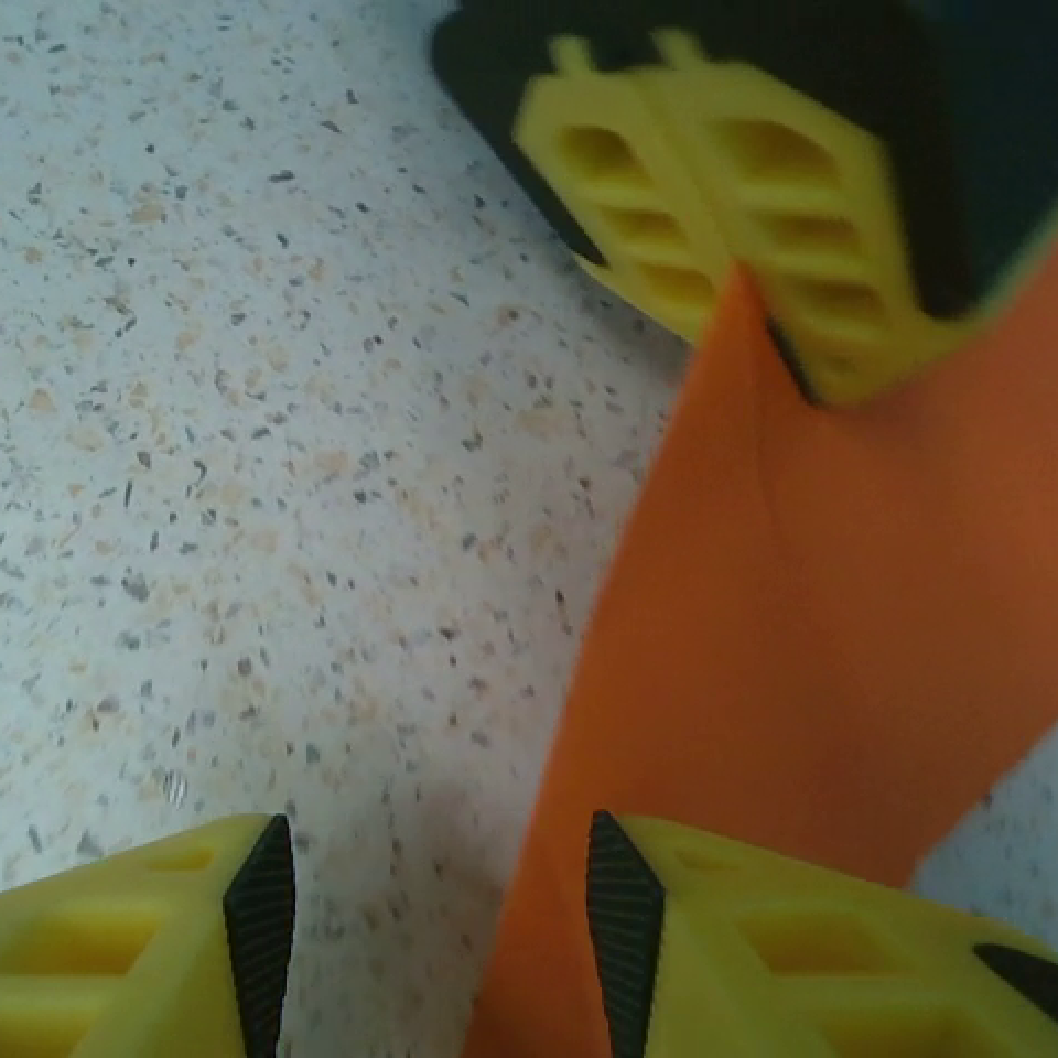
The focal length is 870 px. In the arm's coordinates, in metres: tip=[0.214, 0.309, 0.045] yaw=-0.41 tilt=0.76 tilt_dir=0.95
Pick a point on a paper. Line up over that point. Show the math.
Paper: pixel (847, 640)
Spot straight below the gripper: (393, 838)
Gap right in the image ≈ 0.072 m
Gap up in the image ≈ 0.029 m
Image right, in the arm's axes = (cos(yaw), sin(yaw)) = (cos(-0.41), sin(-0.41)) = (0.917, -0.399)
Image up, in the arm's axes = (-sin(yaw), cos(yaw)) = (0.399, 0.917)
Move = gap right * image right + gap up * image up = 0.072 * (0.917, -0.399) + 0.029 * (0.399, 0.917) = (0.078, -0.002) m
Goal = tip + move = (0.214, 0.309) + (0.078, -0.002) = (0.292, 0.307) m
Length of the move = sqrt(0.078^2 + (-0.002)^2) = 0.078 m
Lined up before moving (within 0.02 m)? 0.078 >= 0.02, so no
